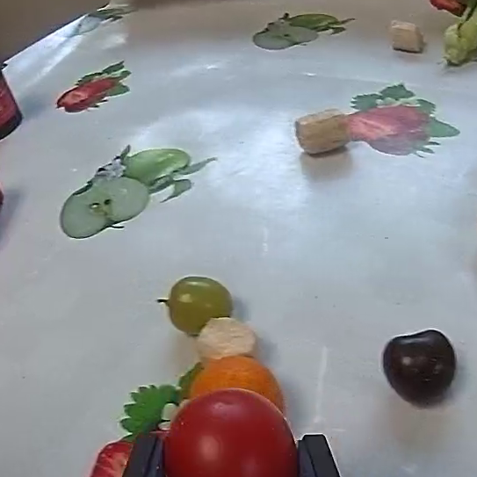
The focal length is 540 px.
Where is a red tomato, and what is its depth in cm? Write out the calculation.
Pixel: (229, 449)
Edge pixels: (164, 461), (296, 461)
Apparent size = 296 - 164 = 132 px
Actual size ≈ 2.8 cm
Distance = focal length * actual size / apparent size = 540 * 2.8 / 132 = 11.5 cm
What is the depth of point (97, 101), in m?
0.43
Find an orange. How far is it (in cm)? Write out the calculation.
Pixel: (220, 373)
Edge pixels: (199, 373), (278, 385)
Apparent size = sqrt((278 - 199)^2 + (385 - 373)^2) = 80 px
Actual size ≈ 2.9 cm
Distance = focal length * actual size / apparent size = 540 * 2.9 / 80 = 19.6 cm
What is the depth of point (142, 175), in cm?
33.5
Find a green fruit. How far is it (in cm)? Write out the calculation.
Pixel: (195, 298)
Edge pixels: (170, 317), (224, 286)
Apparent size = sqrt((224 - 170)^2 + (317 - 286)^2) = 62 px
Actual size ≈ 2.7 cm
Distance = focal length * actual size / apparent size = 540 * 2.7 / 62 = 23.5 cm
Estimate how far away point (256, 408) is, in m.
0.12
